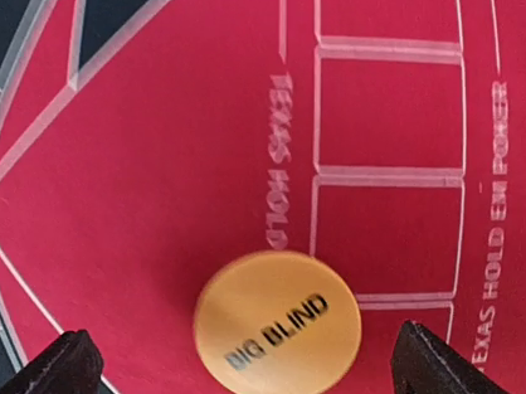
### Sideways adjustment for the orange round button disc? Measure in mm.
10 millimetres right

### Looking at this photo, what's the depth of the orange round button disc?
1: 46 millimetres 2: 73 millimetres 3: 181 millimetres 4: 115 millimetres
4

